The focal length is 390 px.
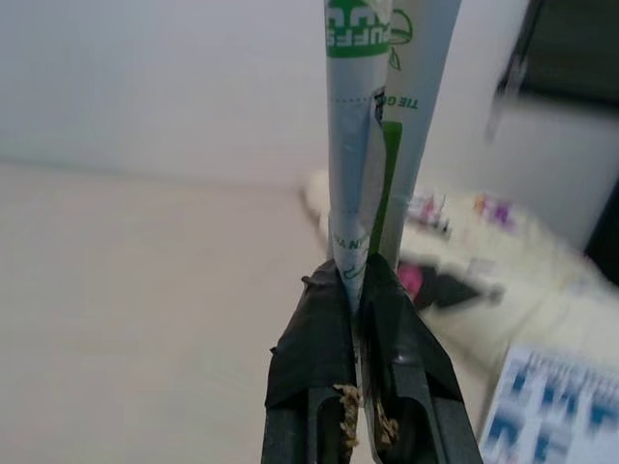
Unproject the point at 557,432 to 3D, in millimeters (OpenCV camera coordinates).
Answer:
(223, 182, 350)

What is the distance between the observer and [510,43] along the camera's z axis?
3.184 feet

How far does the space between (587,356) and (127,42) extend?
939 millimetres

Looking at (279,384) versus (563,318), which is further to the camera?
(563,318)

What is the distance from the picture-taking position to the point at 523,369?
1.344 feet

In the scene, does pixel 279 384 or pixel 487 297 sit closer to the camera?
pixel 279 384

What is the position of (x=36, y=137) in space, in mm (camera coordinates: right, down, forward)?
(-582, -194, 843)

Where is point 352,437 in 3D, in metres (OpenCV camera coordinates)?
(0.007, 0.035, 0.065)

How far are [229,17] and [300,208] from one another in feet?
1.409

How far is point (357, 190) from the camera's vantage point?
0.225 feet

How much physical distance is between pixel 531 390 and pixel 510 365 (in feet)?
0.108

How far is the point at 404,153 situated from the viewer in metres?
0.088

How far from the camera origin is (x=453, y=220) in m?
0.856

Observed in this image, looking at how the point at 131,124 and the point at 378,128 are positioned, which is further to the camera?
the point at 131,124

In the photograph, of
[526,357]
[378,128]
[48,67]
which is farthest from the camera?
[48,67]

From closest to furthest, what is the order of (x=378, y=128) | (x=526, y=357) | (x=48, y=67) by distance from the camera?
(x=378, y=128), (x=526, y=357), (x=48, y=67)

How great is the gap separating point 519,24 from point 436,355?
1.134 m

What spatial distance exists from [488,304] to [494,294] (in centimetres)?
1.5

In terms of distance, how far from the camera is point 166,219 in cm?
74.0

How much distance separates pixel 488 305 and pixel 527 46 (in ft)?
2.644

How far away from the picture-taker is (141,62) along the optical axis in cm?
83.0

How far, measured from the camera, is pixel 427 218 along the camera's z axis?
2.773ft

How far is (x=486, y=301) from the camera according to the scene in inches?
18.70
